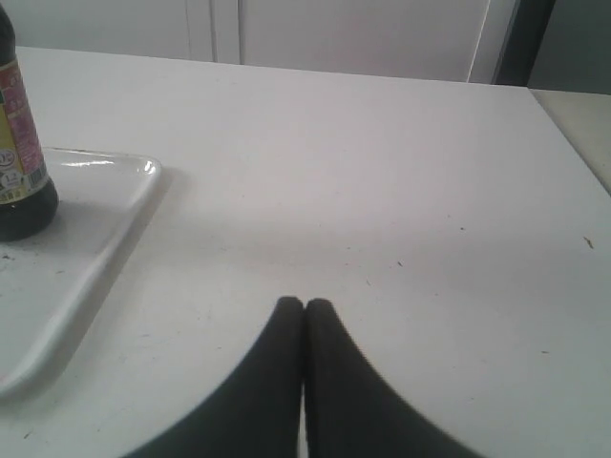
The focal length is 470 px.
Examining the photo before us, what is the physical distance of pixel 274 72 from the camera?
67.6 cm

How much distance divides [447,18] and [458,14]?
1.8 cm

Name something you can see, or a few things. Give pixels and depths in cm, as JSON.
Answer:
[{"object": "bottle", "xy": [19, 152], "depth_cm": 32.4}, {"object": "tray", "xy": [105, 238], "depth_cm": 36.8}]

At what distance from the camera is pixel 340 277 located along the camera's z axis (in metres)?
0.350

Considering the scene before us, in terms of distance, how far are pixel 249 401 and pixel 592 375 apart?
30.0 centimetres

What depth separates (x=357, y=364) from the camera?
0.086 m

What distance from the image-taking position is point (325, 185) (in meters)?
0.447

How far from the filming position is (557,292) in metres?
0.351

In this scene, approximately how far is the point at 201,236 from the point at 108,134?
0.206 meters

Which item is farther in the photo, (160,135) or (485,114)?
(485,114)

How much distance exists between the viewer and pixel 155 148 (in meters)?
0.487

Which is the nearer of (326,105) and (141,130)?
(141,130)

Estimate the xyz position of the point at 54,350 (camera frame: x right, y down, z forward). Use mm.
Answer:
(-148, 84, 283)

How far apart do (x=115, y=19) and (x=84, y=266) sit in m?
0.555

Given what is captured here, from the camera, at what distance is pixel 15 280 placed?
32.8 centimetres

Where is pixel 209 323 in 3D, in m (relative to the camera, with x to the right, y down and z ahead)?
(-0.062, 0.075, 0.309)

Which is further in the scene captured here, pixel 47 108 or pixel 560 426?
pixel 47 108

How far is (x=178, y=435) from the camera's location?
62 millimetres
